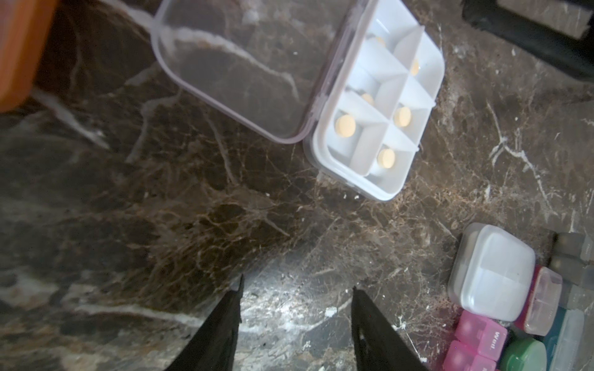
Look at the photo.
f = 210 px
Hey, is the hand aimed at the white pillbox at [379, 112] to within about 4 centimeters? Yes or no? no
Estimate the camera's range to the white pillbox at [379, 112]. Depth: 10.5 centimeters.
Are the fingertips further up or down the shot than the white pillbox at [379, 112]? The fingertips are further down in the shot.
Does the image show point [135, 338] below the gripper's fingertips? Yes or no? Yes.
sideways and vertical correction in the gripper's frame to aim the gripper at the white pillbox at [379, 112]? It's 4.3 centimeters right and 7.1 centimeters up in the gripper's frame.
